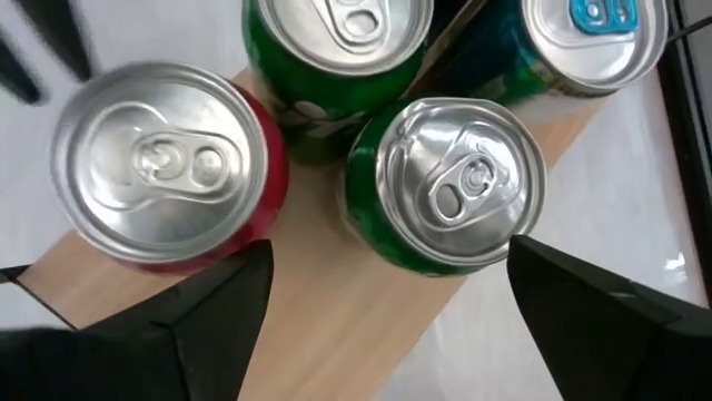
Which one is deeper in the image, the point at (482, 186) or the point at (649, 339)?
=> the point at (482, 186)
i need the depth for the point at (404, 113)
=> 4.3 in
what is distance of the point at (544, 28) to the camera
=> 4.5 in
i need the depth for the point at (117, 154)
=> 3.7 in
